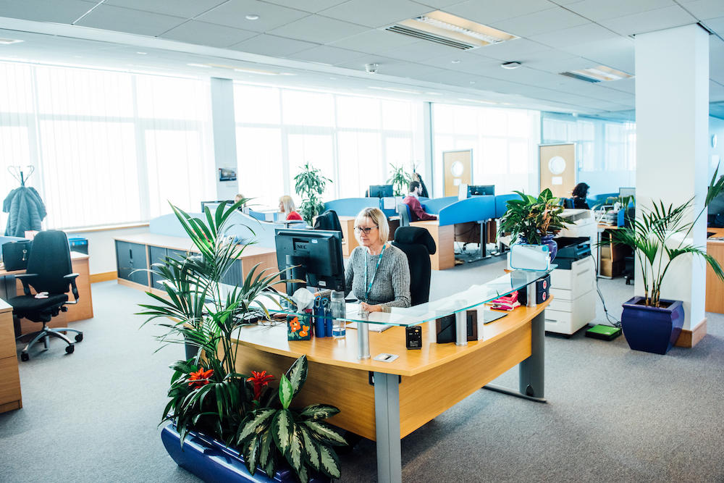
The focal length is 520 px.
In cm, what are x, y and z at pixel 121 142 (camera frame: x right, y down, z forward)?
(-360, -148, 775)

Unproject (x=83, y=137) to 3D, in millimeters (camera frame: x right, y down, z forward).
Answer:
(-3981, -1480, 7406)

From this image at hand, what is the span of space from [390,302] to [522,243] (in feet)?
4.17

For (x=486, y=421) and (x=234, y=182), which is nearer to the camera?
(x=486, y=421)

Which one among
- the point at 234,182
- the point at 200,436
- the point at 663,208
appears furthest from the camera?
the point at 234,182

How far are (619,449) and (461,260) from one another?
5565 mm

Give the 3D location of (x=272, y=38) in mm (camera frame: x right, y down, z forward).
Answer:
(-816, -1857, 4727)

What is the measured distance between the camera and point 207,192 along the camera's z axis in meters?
8.60

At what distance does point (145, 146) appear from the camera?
7.96 meters

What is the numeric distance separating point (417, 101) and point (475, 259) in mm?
4727

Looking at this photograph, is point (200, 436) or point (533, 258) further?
point (533, 258)

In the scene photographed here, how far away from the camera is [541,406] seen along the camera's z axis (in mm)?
3168

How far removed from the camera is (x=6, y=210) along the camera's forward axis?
6473 millimetres

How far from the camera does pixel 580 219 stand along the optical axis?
14.9 ft

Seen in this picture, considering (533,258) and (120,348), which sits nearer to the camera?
(533,258)

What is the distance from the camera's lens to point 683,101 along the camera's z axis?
13.3 feet

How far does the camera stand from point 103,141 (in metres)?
7.59

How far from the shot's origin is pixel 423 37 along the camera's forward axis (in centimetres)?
496

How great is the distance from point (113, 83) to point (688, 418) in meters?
7.92

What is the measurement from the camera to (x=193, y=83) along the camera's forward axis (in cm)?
828

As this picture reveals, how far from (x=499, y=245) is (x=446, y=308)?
690 centimetres

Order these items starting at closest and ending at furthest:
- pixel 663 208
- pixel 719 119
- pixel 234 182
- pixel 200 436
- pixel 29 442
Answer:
pixel 200 436, pixel 29 442, pixel 663 208, pixel 234 182, pixel 719 119

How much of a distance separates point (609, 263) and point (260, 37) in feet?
16.7
